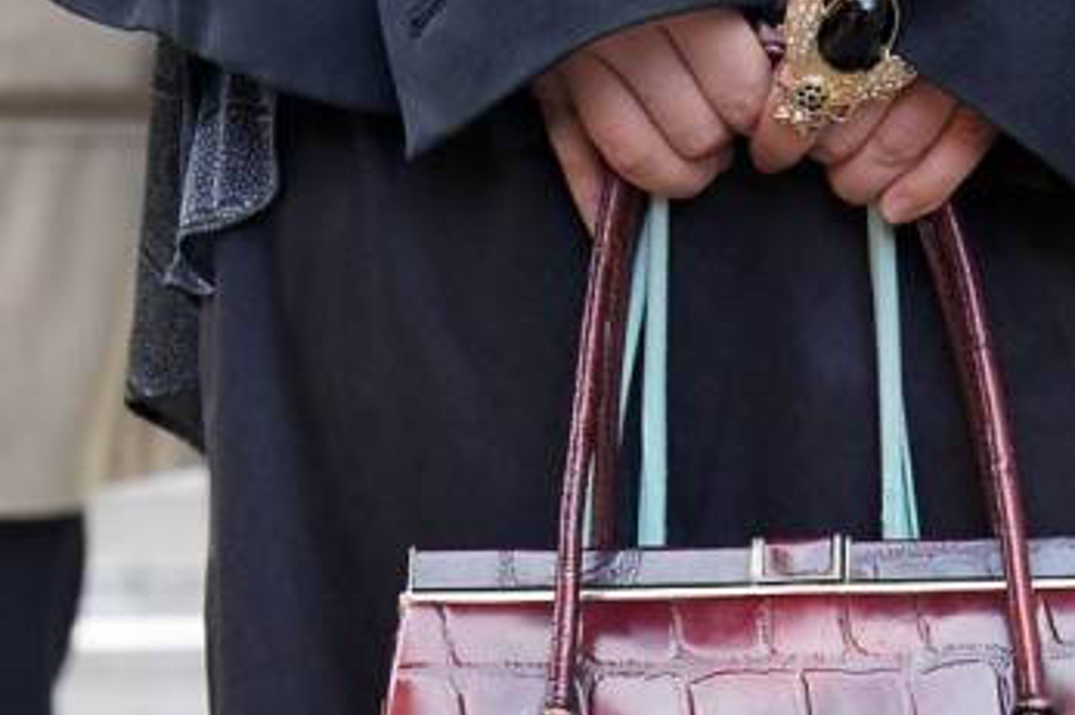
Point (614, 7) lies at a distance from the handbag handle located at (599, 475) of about 0.15 meters.
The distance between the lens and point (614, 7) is 1.56 meters.
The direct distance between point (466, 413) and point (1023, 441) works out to 0.18 meters.
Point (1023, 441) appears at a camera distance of 1.64 meters.
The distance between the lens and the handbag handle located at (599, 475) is 1.60 meters.
